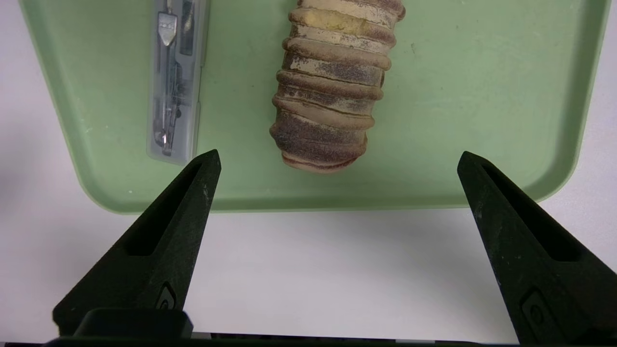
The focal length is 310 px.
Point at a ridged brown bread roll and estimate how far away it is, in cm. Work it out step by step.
Location: (339, 42)
Edge pixels: (282, 68), (382, 92)
Size in the image = sqrt((382 - 282)**2 + (92 - 68)**2) = 103 px
Real size ~ 6.3 cm
Distance from the camera = focal length * real size / size in the image = 310 * 6.3 / 103 = 19.0 cm
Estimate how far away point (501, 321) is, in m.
0.272
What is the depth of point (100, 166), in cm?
26.6
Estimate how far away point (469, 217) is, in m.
0.244
